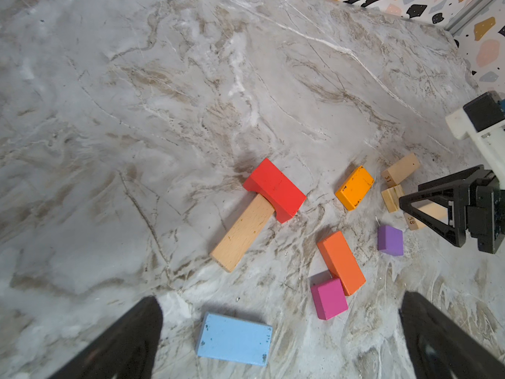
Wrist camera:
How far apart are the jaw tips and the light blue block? Approximately 15.1 centimetres.
